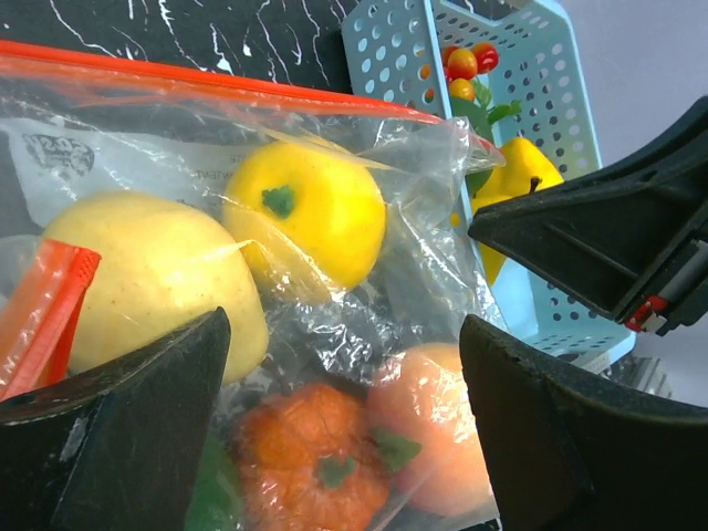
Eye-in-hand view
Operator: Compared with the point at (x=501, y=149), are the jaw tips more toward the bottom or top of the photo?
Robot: The jaw tips are nearer the bottom of the photo than the point at (x=501, y=149).
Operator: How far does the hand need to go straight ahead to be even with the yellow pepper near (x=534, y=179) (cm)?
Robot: Counting only the direction the gripper points, the yellow pepper near (x=534, y=179) is ahead of the jaw tips by 15.2 centimetres.
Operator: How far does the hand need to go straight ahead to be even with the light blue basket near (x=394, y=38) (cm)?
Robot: Counting only the direction the gripper points, the light blue basket near (x=394, y=38) is ahead of the jaw tips by 19.0 centimetres.
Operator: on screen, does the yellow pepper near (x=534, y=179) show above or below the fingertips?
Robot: The yellow pepper near (x=534, y=179) appears above the fingertips in the image.
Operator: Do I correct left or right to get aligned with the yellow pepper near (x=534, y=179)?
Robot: To bring the tool in line with the yellow pepper near (x=534, y=179), nudge it right.
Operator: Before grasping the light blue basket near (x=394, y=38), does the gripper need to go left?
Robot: No.
